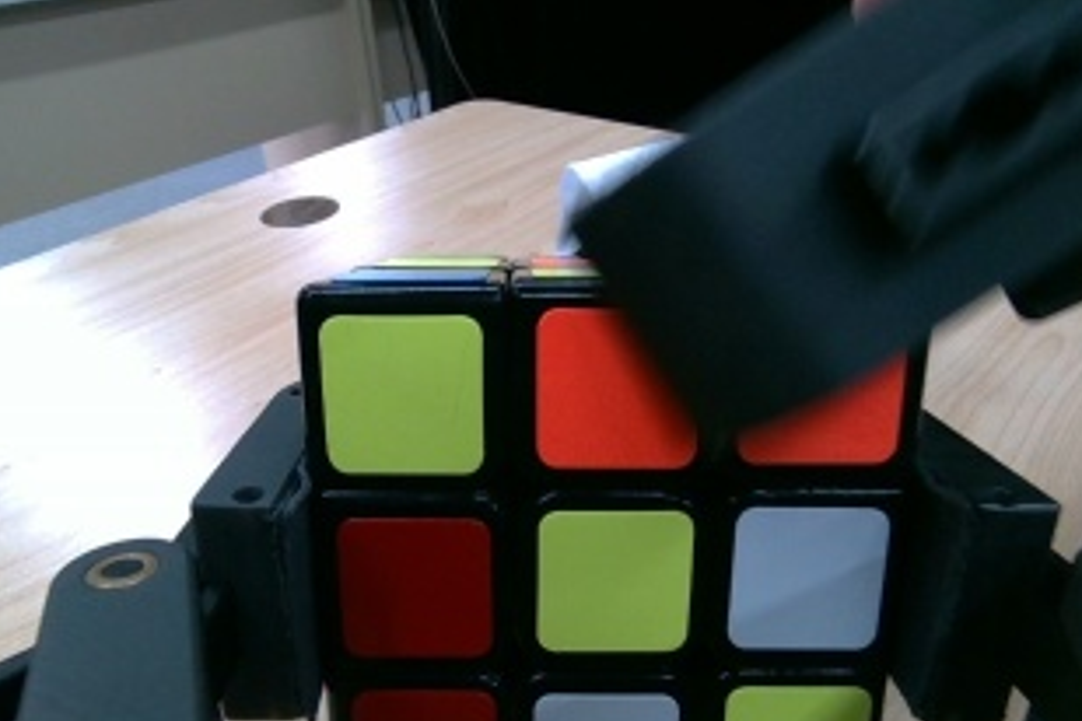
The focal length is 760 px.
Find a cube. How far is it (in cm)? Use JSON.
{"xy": [586, 572], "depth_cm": 7.9}
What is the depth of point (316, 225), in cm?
45.7
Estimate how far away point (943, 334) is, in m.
0.314
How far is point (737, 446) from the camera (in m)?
0.074
